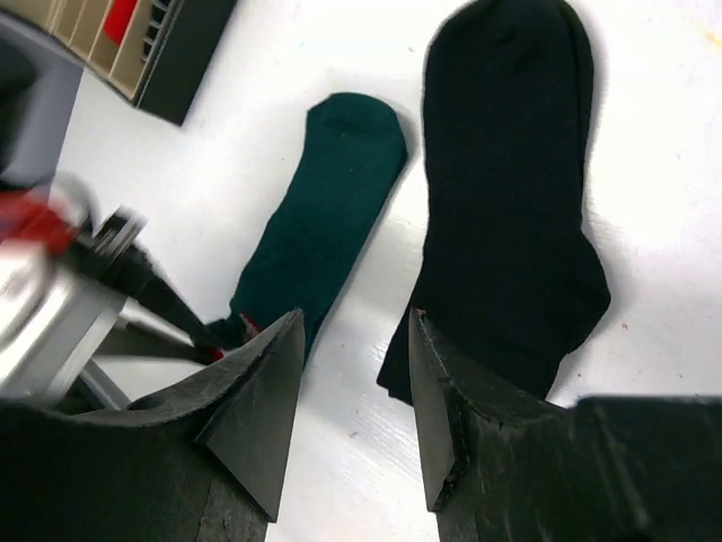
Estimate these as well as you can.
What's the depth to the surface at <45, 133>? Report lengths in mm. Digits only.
592
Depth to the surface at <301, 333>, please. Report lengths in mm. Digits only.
149
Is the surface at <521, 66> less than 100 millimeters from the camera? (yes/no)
No.
